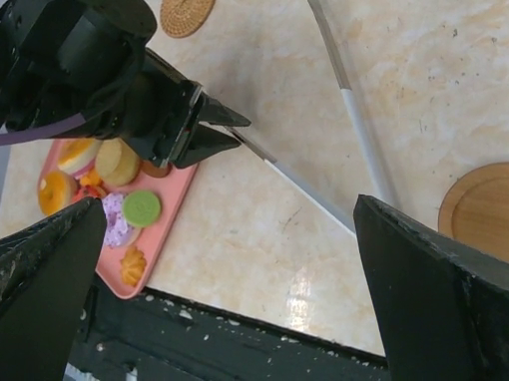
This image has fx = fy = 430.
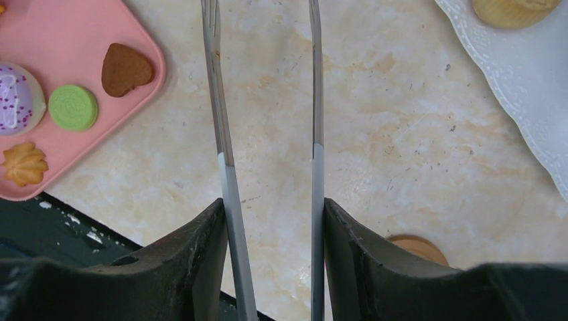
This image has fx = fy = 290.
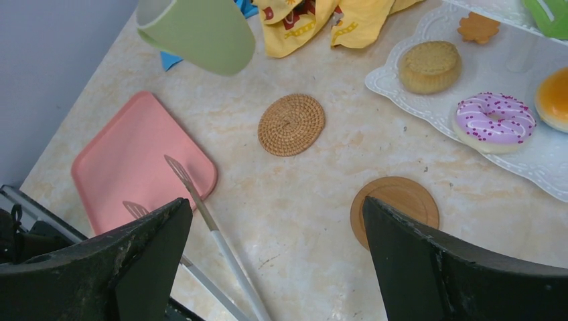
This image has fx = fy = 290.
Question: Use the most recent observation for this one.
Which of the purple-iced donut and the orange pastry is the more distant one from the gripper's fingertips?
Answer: The orange pastry

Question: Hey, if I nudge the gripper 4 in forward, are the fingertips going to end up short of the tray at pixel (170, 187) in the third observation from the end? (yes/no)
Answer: Yes

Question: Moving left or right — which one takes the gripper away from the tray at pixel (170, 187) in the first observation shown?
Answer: Right

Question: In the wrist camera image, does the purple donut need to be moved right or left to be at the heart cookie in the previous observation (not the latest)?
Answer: Right

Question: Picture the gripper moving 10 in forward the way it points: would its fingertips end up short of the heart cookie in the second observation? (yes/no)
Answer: No

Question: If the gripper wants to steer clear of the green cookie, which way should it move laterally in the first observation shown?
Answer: Right

